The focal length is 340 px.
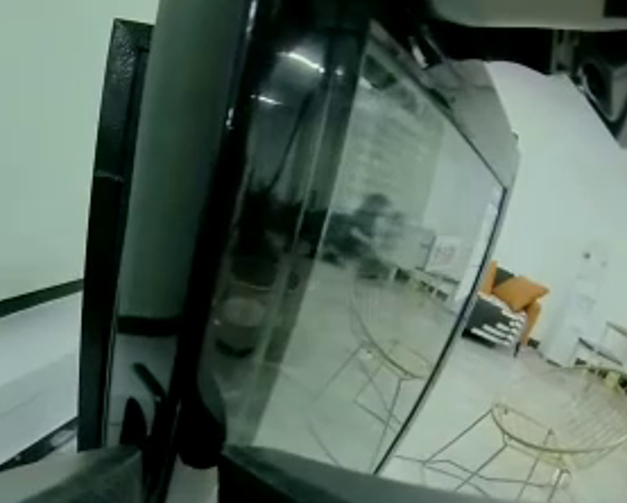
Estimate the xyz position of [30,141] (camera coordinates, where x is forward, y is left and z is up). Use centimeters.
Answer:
(65.5, 69.4, 30.9)

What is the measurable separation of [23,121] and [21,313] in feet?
2.01

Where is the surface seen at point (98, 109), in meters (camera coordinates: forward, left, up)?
(0.857, 0.615, 0.453)

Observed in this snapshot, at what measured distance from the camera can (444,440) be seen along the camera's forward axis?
4.703 feet

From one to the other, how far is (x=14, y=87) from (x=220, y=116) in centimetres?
90.9

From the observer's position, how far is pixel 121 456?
0.07m

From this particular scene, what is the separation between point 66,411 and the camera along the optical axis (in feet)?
2.60

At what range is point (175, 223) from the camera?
0.08m

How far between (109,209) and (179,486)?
0.17 meters

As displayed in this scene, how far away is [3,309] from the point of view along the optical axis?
75.3 cm

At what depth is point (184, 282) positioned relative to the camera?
0.08 metres

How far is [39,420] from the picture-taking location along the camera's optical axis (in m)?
0.68

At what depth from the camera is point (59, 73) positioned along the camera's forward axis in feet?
2.25

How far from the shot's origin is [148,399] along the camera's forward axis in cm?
8.6

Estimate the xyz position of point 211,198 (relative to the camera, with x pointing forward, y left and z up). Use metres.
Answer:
(0.080, 0.024, 0.013)
